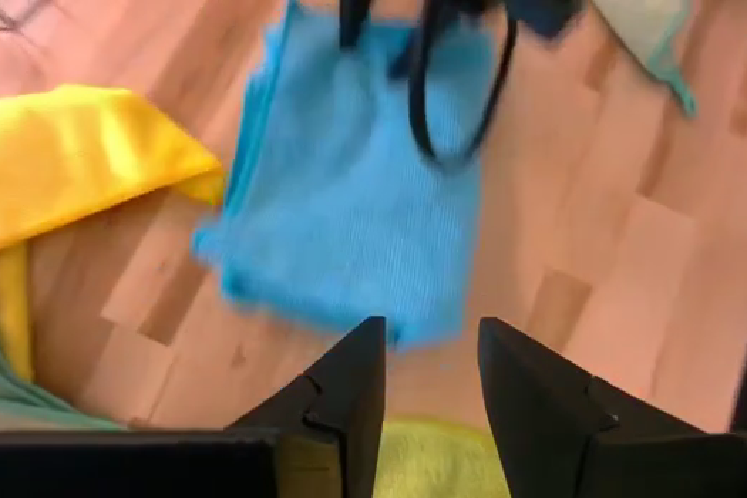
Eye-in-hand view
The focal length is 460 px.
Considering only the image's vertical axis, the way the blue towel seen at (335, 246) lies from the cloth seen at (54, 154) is down.
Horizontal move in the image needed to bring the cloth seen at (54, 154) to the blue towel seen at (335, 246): right.
